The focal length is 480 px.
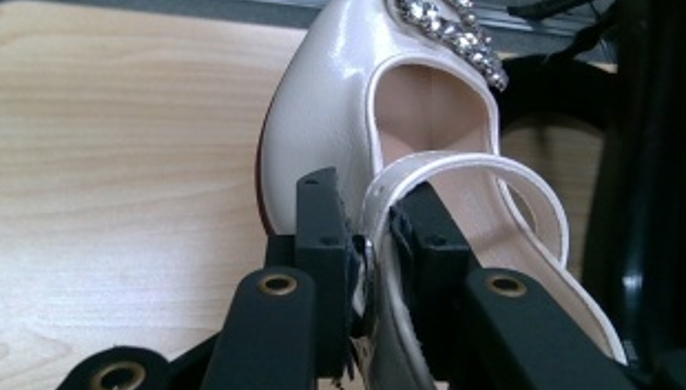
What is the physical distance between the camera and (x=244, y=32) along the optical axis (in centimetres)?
31.2

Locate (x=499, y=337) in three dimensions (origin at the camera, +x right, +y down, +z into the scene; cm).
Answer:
(2.0, 1.9, 6.4)

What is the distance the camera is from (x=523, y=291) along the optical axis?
0.075m

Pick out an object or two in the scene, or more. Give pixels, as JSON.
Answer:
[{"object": "cream high-heeled shoe", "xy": [364, 105]}]

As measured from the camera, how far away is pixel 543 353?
2.41 inches

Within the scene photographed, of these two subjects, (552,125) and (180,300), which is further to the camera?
(552,125)

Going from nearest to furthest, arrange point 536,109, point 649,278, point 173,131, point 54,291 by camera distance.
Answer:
point 649,278
point 54,291
point 173,131
point 536,109

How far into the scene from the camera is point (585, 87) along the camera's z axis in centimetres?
37.8

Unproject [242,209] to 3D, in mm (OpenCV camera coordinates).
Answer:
(-57, 8, 266)

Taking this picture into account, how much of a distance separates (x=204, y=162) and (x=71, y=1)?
0.959 meters

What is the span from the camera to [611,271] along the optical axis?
18.3 cm

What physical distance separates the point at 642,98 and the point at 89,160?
25.2 centimetres

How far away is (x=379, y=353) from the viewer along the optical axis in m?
0.087

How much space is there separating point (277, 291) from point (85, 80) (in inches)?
9.58

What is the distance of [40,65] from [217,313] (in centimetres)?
16.7

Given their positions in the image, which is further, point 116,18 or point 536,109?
point 536,109

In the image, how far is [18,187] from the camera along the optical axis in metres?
0.228

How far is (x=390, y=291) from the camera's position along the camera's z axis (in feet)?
0.286
